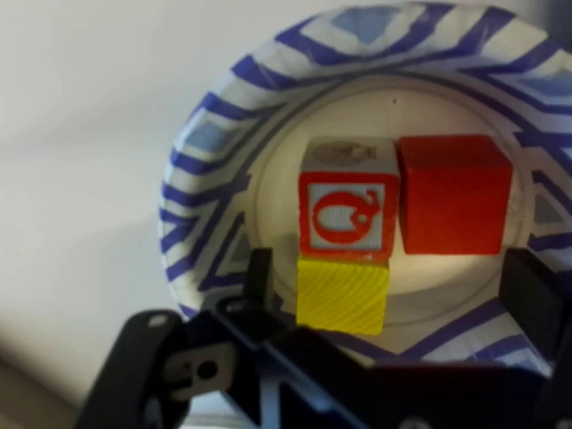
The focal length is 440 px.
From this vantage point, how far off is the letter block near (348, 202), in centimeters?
13.2
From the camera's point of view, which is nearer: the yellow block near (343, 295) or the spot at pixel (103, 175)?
yellow block near (343, 295)
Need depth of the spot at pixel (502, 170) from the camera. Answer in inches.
4.9
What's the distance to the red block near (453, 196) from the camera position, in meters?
0.131
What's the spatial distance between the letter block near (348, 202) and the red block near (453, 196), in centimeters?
3.2
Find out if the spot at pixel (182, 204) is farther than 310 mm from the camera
No.
